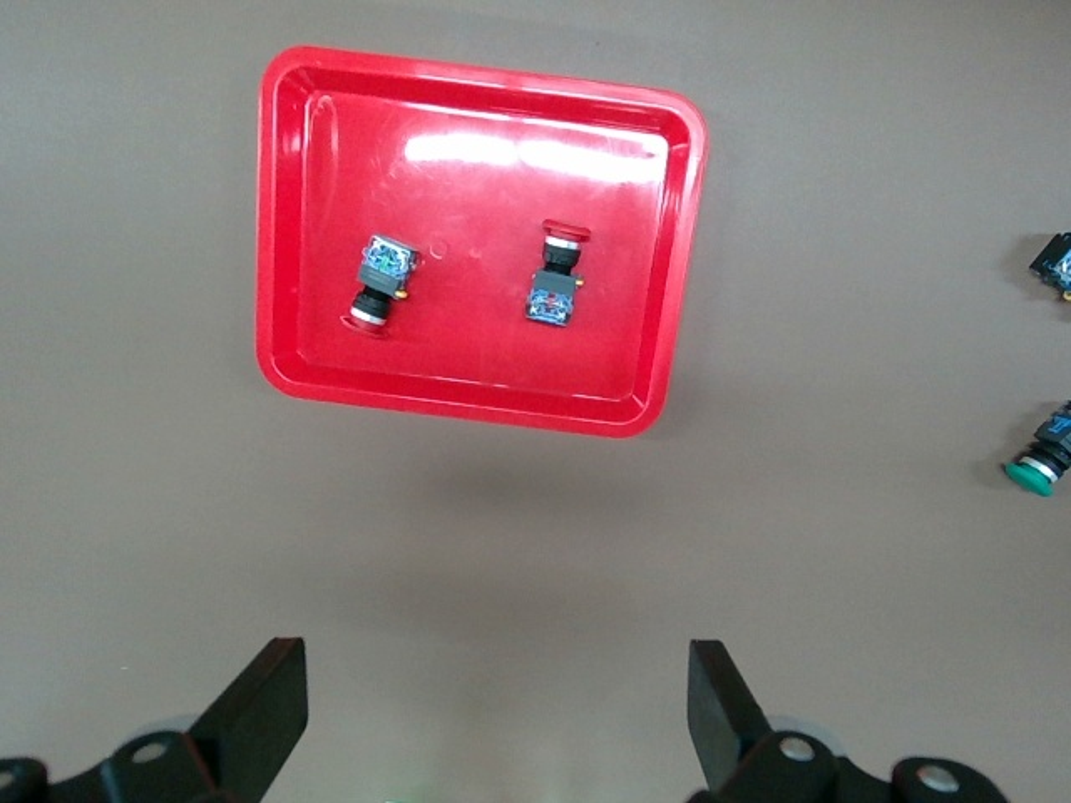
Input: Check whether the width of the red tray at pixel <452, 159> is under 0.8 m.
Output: yes
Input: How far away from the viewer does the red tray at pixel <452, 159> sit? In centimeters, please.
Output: approximately 50.9 cm
